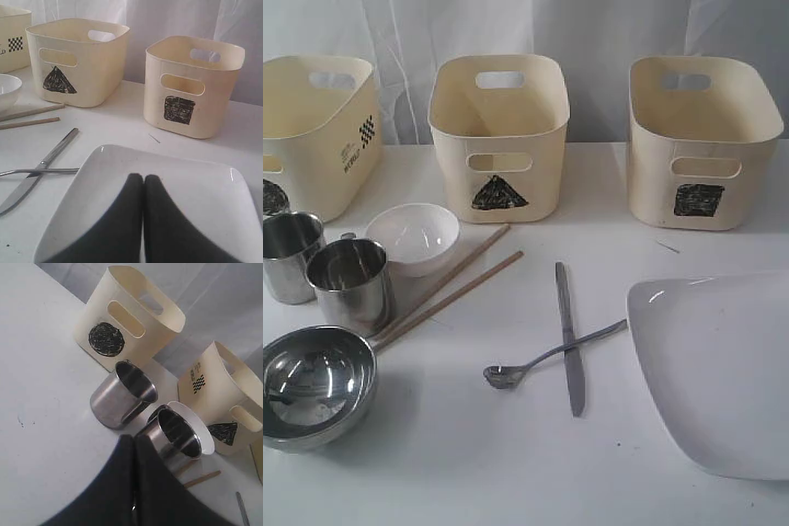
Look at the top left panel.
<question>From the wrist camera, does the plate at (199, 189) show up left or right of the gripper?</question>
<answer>right</answer>
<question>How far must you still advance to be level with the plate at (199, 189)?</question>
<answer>22.7cm</answer>
